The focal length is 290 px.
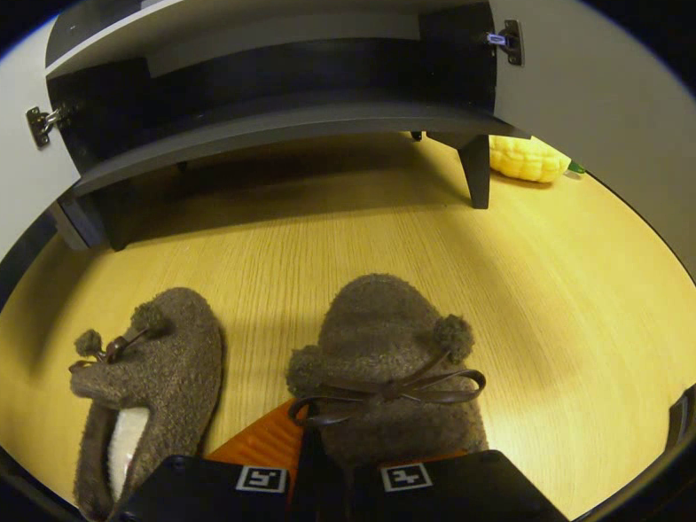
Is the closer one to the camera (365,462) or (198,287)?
(365,462)

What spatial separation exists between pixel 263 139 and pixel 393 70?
342 millimetres

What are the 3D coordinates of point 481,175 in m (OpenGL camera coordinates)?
(0.153, 0.111, -0.285)

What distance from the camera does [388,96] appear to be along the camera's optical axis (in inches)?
11.64

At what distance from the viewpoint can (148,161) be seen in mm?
194

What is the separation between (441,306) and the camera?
0.683ft

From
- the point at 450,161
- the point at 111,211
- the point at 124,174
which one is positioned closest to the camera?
the point at 124,174

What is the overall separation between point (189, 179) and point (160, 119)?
14.6cm

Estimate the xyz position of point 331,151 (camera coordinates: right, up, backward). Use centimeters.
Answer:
(-2.6, 21.0, -44.6)

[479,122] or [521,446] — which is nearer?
[521,446]

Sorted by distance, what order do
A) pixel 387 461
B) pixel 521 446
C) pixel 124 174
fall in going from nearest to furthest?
pixel 387 461 < pixel 521 446 < pixel 124 174

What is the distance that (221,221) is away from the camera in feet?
1.005

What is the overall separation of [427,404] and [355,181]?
32.0 centimetres

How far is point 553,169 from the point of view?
31.4 cm

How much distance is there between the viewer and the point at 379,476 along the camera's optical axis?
2.39 inches

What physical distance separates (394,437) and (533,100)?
268 mm

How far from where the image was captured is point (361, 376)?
0.113 metres

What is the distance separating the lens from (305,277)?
236 millimetres

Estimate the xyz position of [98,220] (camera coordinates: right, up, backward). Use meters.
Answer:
(-0.338, 0.068, -0.275)

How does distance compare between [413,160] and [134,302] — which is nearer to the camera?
[134,302]

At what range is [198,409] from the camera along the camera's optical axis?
0.125m

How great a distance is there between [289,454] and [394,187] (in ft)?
1.090

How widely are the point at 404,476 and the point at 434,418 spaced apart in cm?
3.8
